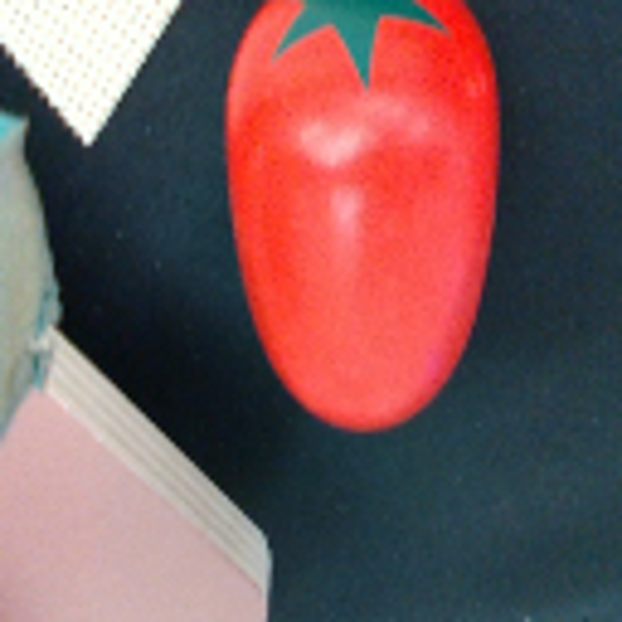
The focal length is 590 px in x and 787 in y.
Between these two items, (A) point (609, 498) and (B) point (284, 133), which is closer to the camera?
(B) point (284, 133)

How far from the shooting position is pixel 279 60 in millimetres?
93

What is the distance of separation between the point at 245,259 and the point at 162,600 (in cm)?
6.2

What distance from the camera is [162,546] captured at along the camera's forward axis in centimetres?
12.4

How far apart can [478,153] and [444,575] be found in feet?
0.385

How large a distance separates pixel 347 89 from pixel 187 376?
8.1 cm

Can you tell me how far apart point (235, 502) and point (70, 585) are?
50 millimetres

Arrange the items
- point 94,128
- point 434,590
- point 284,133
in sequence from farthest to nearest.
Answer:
1. point 434,590
2. point 94,128
3. point 284,133

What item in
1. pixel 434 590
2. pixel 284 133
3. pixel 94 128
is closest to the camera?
pixel 284 133

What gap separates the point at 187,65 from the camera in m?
0.122

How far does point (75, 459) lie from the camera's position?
114 mm

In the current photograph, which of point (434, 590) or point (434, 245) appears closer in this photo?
point (434, 245)

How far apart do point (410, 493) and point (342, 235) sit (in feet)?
0.299

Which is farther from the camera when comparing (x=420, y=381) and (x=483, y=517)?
(x=483, y=517)

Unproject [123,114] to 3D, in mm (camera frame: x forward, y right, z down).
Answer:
(126, -39, -32)

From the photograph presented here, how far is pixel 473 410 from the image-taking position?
157 millimetres

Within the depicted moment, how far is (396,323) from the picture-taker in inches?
3.86

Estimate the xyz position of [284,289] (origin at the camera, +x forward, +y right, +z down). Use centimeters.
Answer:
(10.0, -0.4, -0.4)

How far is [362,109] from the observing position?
3.47 inches

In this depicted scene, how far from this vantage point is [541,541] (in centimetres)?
17.6

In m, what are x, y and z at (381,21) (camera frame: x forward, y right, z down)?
(0.090, 0.011, -0.034)

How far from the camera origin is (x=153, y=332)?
146mm
